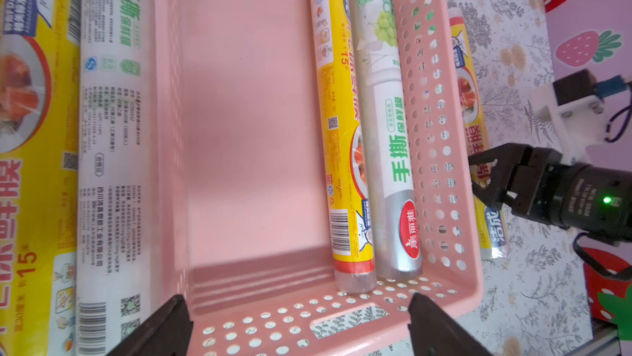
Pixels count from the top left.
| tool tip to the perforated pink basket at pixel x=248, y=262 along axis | 9.6 cm. |
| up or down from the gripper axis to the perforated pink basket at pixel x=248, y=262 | Down. |
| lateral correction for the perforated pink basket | Left. |
